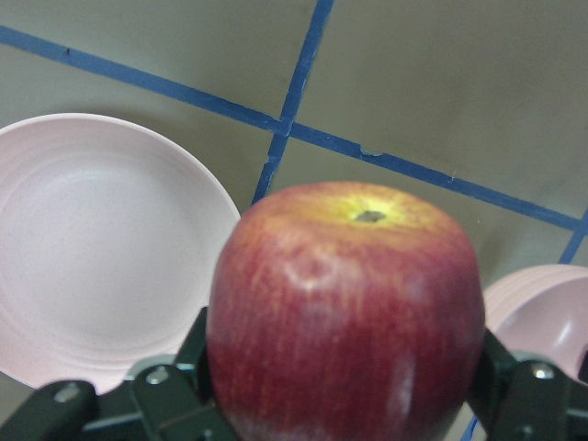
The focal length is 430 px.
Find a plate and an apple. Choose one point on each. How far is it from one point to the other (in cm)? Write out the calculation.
Plate: at (117, 224), depth ≈ 29.3 cm
Apple: at (345, 322), depth ≈ 9.6 cm
Offset across the image ≈ 13.7 cm
Depth offset = 29.3 − 9.6 = 19.7 cm
Distance = √(offset across the image² + depth offset²) = √(13.7² + 19.7²) = 24.0 cm
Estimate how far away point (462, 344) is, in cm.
10.8
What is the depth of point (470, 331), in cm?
11.1
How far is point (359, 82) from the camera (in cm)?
28.5
